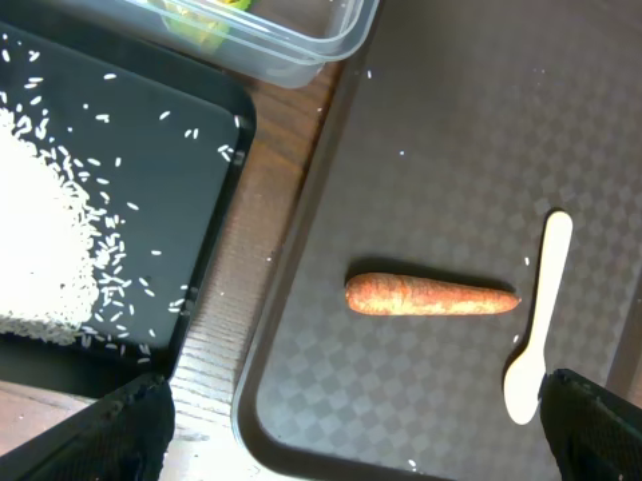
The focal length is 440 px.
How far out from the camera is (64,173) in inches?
10.41

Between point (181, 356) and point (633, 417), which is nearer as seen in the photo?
point (633, 417)

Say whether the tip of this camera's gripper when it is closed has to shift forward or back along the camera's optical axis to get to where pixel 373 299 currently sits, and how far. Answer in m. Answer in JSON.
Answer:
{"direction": "forward", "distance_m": 0.185}

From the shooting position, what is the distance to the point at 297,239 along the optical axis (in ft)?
0.950

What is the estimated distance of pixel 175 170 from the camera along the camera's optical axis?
27.5cm

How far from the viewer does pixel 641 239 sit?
13.26 inches

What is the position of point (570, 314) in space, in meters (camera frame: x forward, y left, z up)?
(0.329, -0.198, -0.059)

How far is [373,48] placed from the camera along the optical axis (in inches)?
11.49

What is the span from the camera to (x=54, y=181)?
10.37 inches

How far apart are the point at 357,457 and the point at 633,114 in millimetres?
343

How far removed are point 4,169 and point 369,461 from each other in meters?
0.298

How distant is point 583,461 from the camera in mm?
78

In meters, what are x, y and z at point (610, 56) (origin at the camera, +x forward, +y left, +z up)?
(0.323, -0.228, 0.145)

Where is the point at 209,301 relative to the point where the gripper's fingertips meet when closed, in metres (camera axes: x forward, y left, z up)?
(0.190, 0.077, -0.005)

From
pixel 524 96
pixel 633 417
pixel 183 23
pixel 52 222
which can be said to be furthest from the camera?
pixel 524 96

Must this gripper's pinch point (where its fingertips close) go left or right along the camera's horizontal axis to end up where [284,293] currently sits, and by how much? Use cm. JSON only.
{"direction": "left", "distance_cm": 3.0}

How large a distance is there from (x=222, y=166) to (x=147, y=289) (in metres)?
0.089

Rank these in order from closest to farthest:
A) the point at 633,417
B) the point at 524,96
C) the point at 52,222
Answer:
the point at 633,417
the point at 52,222
the point at 524,96

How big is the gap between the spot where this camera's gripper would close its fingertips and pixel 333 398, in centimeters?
22.0

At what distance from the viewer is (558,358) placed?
329 millimetres

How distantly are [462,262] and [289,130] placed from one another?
154 millimetres

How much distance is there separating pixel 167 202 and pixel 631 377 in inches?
15.23

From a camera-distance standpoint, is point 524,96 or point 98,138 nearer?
point 98,138

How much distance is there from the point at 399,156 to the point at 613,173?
0.597ft

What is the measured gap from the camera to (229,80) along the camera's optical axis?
0.269 metres

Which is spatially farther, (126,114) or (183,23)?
(126,114)

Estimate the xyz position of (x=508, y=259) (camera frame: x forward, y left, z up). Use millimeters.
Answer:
(317, -142, -15)
